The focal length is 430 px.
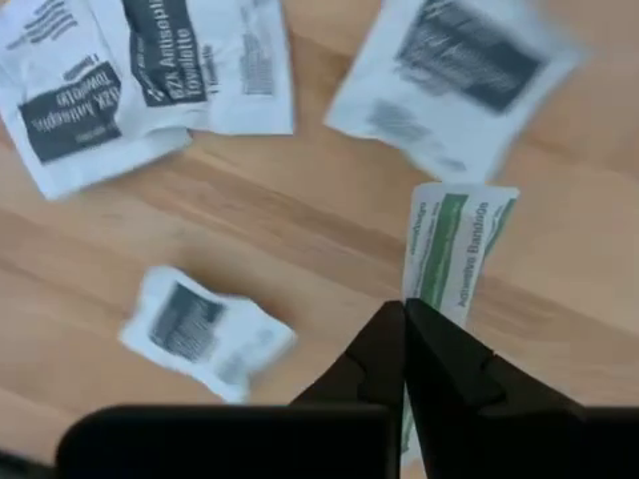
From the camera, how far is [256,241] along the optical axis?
0.152 metres

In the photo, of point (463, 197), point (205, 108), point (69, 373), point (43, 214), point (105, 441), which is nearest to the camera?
point (105, 441)

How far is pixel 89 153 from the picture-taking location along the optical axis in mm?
144

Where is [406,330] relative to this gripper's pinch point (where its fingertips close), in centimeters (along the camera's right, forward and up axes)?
(-0.2, -2.3, 0.1)

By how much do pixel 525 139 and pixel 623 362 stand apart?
92 millimetres

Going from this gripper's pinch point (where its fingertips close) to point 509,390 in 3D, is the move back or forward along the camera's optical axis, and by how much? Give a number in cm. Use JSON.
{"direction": "back", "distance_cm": 4.9}

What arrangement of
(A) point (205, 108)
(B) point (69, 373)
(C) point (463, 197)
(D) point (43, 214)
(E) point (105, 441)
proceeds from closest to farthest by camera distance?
(E) point (105, 441), (C) point (463, 197), (A) point (205, 108), (D) point (43, 214), (B) point (69, 373)

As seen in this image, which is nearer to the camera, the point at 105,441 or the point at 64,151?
the point at 105,441

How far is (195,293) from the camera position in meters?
0.161

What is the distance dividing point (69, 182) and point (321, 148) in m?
0.085

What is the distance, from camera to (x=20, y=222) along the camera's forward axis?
0.546ft

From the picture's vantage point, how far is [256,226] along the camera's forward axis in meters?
0.149

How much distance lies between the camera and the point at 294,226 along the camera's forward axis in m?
0.147

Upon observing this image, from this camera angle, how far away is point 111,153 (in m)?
0.143

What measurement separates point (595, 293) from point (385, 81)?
98 mm

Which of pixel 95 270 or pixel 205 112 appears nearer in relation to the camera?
pixel 205 112

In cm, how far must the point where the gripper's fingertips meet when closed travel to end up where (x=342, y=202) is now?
4.6

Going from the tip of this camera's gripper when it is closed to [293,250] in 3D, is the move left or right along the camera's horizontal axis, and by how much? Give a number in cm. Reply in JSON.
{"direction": "left", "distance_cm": 2.8}

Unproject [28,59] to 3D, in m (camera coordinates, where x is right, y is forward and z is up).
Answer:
(-0.087, 0.136, 0.054)

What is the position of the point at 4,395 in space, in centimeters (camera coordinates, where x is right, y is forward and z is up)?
(-14.5, 21.1, -7.3)

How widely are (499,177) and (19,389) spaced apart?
22.5 centimetres

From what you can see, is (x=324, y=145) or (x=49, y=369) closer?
(x=324, y=145)

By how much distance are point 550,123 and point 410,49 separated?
0.148 ft

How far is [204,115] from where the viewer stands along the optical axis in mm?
134

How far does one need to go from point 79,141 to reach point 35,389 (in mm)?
128

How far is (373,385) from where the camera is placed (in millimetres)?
62

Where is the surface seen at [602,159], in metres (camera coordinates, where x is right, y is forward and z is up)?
(0.083, 0.119, 0.024)
